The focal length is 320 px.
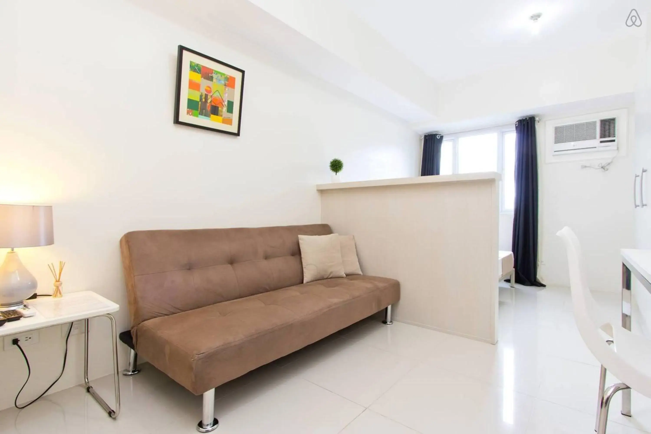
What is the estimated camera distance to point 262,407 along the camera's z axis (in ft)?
5.19

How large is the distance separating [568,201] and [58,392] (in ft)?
17.4

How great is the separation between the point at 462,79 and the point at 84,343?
16.5ft

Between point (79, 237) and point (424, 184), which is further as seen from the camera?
point (424, 184)

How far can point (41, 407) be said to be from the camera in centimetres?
156

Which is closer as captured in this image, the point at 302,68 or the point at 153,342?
the point at 153,342

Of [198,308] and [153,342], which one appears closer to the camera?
[153,342]

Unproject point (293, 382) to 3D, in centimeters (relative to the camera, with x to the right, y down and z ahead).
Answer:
(-18, 93, 183)

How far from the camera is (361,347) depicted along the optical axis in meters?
2.29

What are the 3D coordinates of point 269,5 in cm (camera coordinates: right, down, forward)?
(-40, -151, 230)

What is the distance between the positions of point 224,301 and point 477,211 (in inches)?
74.7

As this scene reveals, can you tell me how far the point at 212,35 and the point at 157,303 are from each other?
1930mm

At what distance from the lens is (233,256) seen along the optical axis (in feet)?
7.42

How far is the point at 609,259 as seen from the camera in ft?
12.9

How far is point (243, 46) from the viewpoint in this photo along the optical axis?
2.63 metres

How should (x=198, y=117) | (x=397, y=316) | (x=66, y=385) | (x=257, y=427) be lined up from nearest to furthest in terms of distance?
(x=257, y=427)
(x=66, y=385)
(x=198, y=117)
(x=397, y=316)

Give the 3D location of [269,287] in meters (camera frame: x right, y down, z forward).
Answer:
(-0.41, 0.52, 2.37)

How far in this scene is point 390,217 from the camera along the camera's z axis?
2852mm

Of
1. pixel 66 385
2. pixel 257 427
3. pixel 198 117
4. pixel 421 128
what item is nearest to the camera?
pixel 257 427

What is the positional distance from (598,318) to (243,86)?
2603 millimetres

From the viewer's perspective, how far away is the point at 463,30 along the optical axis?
132 inches

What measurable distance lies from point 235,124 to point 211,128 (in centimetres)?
21

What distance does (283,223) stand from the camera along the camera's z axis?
3002 mm
